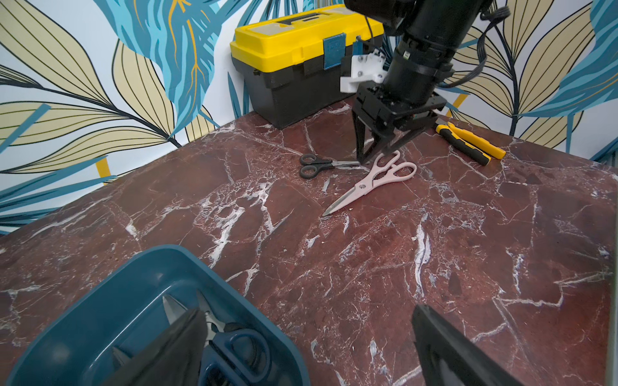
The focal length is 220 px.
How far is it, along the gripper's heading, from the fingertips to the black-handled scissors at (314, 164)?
13.5 inches
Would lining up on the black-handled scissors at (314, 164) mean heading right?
Yes
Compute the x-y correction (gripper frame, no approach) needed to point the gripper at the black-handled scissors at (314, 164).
Right by 0.5 inches; down by 2.4 inches
